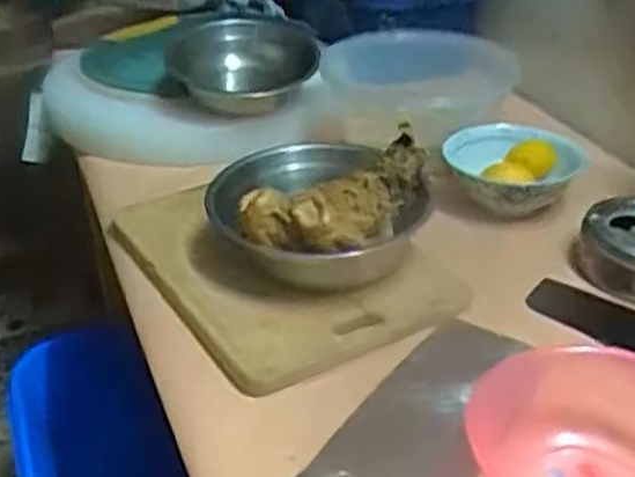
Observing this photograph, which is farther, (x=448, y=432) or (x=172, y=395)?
(x=172, y=395)

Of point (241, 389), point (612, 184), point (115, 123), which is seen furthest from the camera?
point (115, 123)

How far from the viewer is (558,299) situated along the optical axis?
0.788 meters

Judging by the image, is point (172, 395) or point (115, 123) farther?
point (115, 123)

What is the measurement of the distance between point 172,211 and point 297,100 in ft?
0.777

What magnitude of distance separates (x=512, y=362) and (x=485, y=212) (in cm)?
27.1

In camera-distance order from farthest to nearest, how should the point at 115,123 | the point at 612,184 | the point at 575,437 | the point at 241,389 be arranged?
the point at 115,123 > the point at 612,184 > the point at 241,389 > the point at 575,437

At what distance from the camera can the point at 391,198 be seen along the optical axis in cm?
75.1

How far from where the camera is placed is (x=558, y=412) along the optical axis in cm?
60.7

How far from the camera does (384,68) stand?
1.144 m

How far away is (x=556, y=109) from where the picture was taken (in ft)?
3.824

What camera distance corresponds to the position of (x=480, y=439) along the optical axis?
0.601 meters

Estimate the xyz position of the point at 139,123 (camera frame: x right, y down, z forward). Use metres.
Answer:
(-0.235, -0.152, 1.090)

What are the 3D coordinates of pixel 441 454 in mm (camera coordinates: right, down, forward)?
(89, 155, 597)

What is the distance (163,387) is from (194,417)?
0.170 feet

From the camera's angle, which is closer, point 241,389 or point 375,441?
point 375,441

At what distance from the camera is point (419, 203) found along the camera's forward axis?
79.1 centimetres

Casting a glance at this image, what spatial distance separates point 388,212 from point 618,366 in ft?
0.794

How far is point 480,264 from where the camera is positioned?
2.705ft

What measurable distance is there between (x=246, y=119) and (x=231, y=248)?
32.6 cm

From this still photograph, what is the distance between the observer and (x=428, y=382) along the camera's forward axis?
663mm

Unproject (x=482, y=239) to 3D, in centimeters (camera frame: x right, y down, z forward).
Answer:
(17.0, 0.1, 85.1)

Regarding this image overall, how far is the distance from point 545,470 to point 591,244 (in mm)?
261
